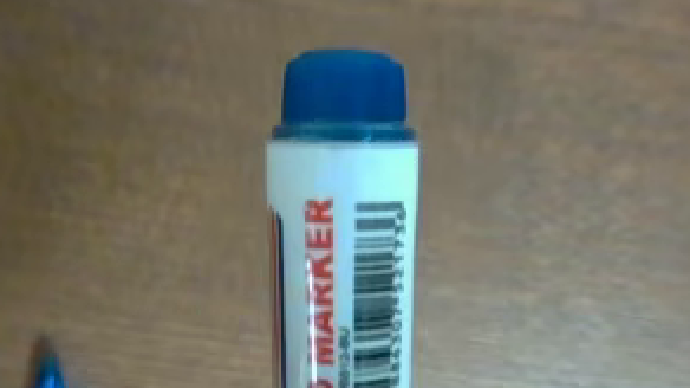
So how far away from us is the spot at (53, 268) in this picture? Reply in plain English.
The camera is separated from the spot at (53, 268) by 22.3 cm.
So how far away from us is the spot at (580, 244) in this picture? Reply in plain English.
The camera is separated from the spot at (580, 244) by 23.4 cm.
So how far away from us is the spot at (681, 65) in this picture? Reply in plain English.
The camera is separated from the spot at (681, 65) by 23.4 cm.
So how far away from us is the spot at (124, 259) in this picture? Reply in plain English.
The camera is separated from the spot at (124, 259) by 22.5 cm.
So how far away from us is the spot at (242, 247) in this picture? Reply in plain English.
The camera is separated from the spot at (242, 247) by 22.7 cm.
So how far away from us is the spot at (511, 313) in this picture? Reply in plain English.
The camera is separated from the spot at (511, 313) by 23.3 cm.
